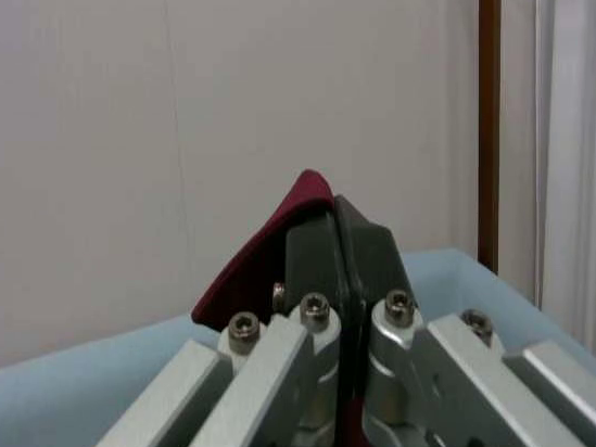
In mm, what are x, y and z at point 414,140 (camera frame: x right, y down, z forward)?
(304, -163, 921)

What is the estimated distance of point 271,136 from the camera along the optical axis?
0.748 m

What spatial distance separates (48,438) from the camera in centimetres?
48.4

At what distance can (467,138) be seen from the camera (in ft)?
3.330

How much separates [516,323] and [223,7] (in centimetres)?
75.6

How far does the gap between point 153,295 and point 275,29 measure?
469mm

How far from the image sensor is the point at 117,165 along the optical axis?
61.7 centimetres

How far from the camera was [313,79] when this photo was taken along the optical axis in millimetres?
777

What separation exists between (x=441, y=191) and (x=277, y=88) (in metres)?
0.530

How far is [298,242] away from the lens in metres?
0.126

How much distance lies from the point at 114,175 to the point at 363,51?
0.574 m

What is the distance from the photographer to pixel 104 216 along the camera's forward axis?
61.7 centimetres

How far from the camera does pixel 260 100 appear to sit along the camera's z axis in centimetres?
72.8

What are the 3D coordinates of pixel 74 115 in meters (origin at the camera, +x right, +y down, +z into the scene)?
(-0.373, -0.135, 0.580)

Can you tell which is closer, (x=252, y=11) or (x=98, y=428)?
(x=98, y=428)

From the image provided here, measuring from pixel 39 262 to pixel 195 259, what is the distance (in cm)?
25.9

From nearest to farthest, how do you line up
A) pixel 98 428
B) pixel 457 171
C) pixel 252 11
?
1. pixel 98 428
2. pixel 252 11
3. pixel 457 171

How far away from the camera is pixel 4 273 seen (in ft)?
1.860

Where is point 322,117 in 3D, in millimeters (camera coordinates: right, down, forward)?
(56, -180, 798)

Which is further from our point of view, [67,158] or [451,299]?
[451,299]

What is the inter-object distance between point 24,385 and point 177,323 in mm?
225

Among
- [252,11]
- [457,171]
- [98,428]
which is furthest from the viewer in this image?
[457,171]

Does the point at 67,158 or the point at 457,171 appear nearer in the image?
the point at 67,158
